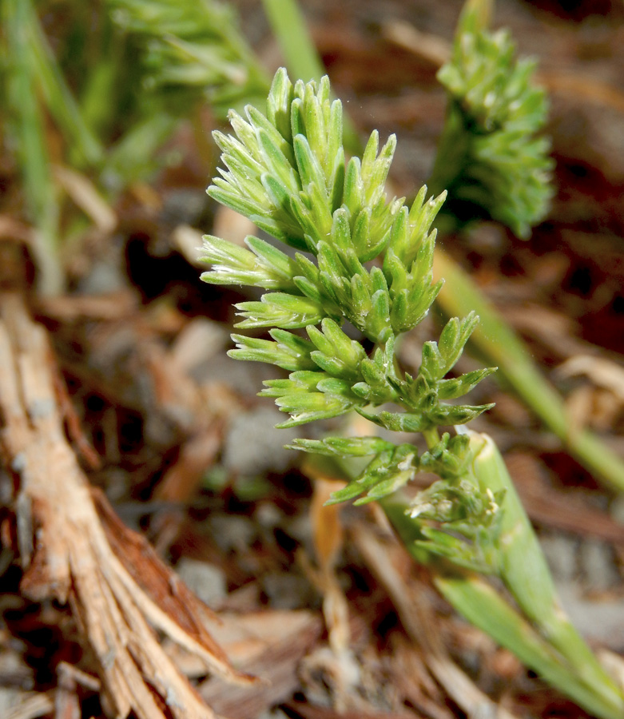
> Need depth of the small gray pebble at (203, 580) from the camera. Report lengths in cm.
6.9 centimeters.
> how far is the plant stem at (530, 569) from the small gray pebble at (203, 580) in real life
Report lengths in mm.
24 millimeters.
